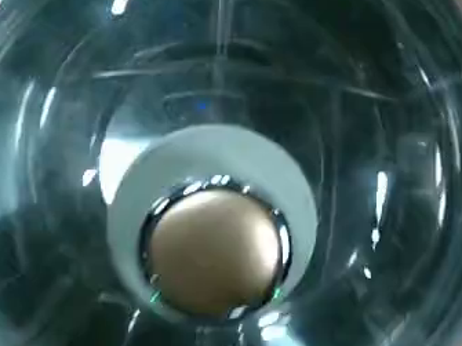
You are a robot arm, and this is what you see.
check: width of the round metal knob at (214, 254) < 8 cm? yes
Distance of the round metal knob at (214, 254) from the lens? 147 mm
